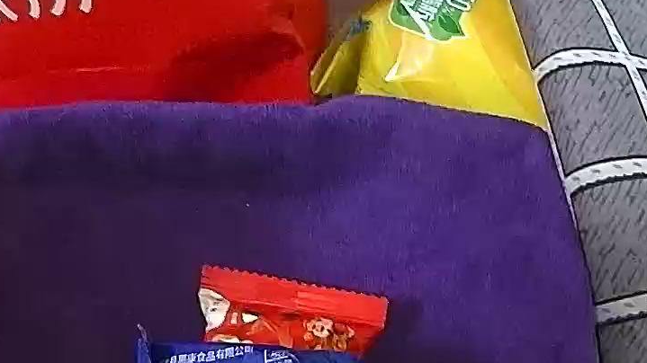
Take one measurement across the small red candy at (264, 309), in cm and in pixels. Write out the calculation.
Physical size ≈ 5.3 cm
Edges: (200, 302), (384, 323)
Size in the image = sqrt((384 - 200)^2 + (323 - 302)^2) = 185 px
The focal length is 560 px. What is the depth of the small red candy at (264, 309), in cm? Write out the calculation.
Distance from the camera = focal length * physical size / size in the image = 560 * 5.3 / 185 = 16.0 cm
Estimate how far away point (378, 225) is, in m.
0.175
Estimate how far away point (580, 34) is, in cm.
14.7
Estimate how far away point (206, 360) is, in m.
0.116
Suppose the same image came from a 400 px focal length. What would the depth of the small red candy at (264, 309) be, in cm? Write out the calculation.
Distance from the camera = focal length * physical size / size in the image = 400 * 5.3 / 185 = 11.5 cm
